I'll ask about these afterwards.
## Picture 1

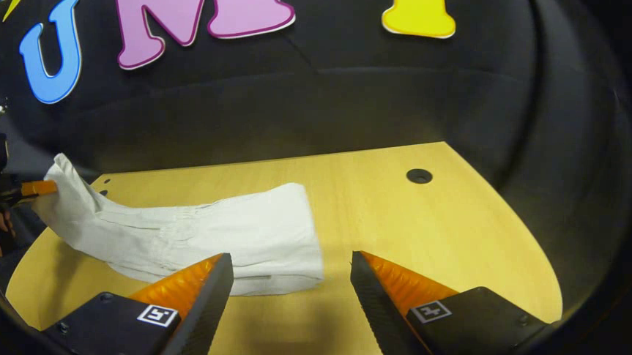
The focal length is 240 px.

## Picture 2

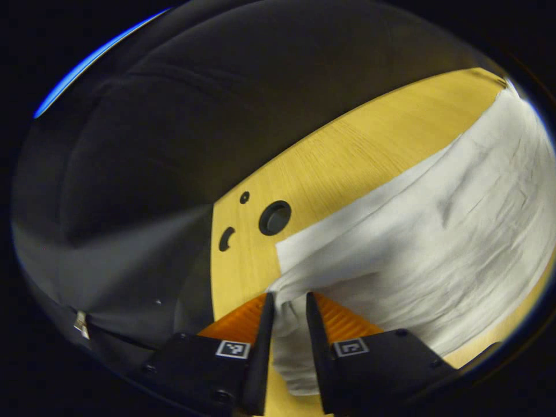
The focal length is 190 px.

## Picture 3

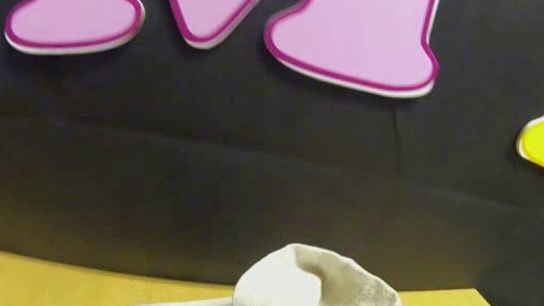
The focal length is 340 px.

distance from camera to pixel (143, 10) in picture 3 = 213 mm
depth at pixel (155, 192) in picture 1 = 501 mm
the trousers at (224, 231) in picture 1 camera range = 372 mm
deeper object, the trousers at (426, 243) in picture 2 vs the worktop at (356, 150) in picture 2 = the worktop
